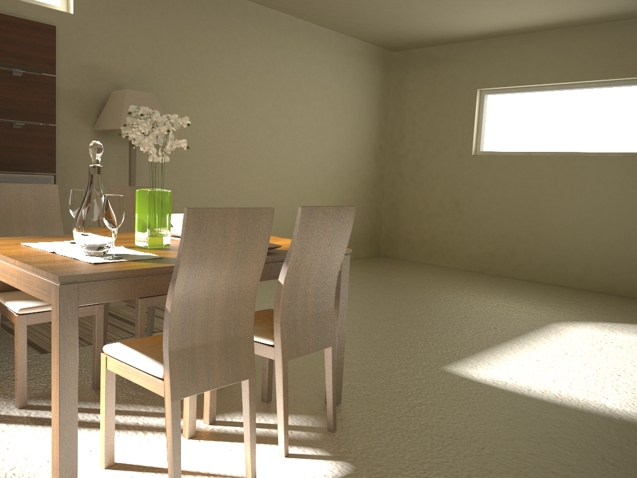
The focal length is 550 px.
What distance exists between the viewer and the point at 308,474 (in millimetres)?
2111

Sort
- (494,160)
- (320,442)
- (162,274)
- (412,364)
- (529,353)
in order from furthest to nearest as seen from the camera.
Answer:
(494,160) → (529,353) → (412,364) → (320,442) → (162,274)

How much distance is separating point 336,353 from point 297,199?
170 inches

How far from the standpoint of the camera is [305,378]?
123 inches

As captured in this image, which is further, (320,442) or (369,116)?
(369,116)

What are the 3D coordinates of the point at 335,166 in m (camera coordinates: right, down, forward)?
(0.23, -0.97, 7.35)

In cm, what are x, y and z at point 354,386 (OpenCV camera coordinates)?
(20, 81, 303)

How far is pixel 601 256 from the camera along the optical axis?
624cm

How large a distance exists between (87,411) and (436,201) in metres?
5.91

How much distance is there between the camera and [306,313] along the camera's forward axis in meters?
2.32

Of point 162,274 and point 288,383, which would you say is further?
point 288,383

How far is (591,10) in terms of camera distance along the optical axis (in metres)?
5.72

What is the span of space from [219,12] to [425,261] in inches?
166

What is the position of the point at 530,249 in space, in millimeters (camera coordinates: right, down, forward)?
(2609, 134, 6776)

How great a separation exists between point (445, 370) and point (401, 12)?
4.30 metres

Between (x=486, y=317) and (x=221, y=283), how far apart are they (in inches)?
137

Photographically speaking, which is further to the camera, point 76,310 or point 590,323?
point 590,323

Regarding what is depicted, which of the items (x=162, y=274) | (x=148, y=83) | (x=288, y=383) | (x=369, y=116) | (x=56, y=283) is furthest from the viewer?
(x=369, y=116)

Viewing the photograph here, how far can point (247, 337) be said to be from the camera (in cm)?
201

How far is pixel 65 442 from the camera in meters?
1.76

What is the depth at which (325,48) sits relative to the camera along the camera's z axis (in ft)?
22.8

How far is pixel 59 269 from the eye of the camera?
179cm

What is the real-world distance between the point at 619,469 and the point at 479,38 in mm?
5942
